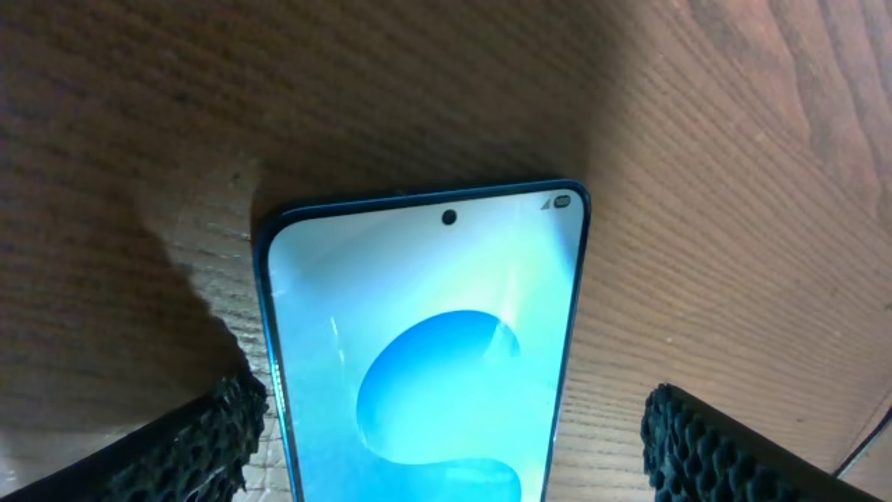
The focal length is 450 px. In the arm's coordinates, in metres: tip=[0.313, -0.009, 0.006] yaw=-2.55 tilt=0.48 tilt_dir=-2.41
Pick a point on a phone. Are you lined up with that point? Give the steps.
Phone: pixel (420, 285)
Where the gripper would land: (422, 379)
Gap right in the picture ≈ 0.000 m
Gap up in the picture ≈ 0.025 m
Picture right, in the arm's axes = (cos(yaw), sin(yaw)) = (cos(-2.55), sin(-2.55)) = (-0.830, -0.558)
Picture up, in the arm's axes = (-sin(yaw), cos(yaw)) = (0.558, -0.830)
Move = gap right × picture right + gap up × picture up = 0.000 × (-0.830, -0.558) + 0.025 × (0.558, -0.830) = (0.014, -0.021) m
Target = tip + move = (0.313, -0.009) + (0.014, -0.021) = (0.327, -0.030) m
Distance to move = √(0.014² + (-0.021)²) = 0.025 m
Lined up (within 0.02 m)? 0.025 ≥ 0.02, so no
